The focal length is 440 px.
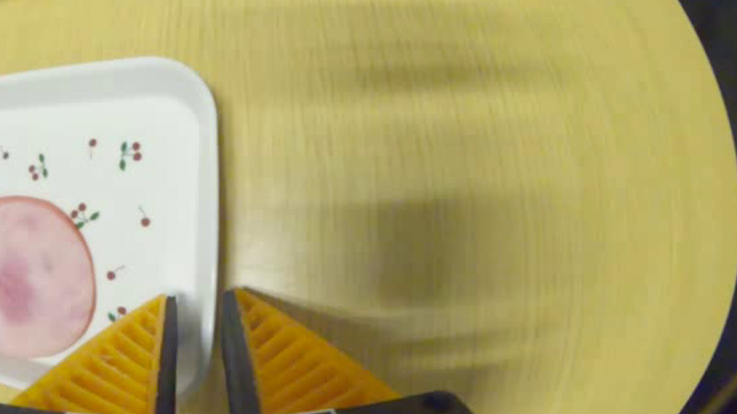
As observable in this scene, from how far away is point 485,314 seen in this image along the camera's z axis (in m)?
0.16

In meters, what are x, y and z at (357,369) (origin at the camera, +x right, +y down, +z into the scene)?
(0.001, 0.049, 0.109)

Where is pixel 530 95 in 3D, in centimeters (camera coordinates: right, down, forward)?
(7.8, -5.0, 18.0)

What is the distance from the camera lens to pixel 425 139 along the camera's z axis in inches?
6.65

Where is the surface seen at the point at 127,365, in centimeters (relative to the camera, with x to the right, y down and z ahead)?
(-5.7, 5.1, 9.5)

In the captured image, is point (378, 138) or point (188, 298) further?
point (378, 138)

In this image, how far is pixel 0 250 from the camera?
0.13 m

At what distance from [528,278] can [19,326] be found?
0.685 feet

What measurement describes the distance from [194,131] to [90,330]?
0.10m

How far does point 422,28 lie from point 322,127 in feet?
0.23

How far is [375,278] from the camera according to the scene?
15.8 cm

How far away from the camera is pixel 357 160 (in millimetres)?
164

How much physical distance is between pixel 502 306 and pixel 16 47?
0.27 m

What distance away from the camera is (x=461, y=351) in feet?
0.52

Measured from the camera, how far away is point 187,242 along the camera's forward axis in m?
0.15

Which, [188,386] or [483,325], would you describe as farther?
[483,325]

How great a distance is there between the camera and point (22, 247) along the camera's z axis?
0.13m

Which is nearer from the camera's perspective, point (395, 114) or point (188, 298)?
point (188, 298)

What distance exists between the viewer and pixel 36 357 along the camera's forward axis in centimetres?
12.9

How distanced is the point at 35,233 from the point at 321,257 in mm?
116

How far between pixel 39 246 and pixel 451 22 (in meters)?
0.21
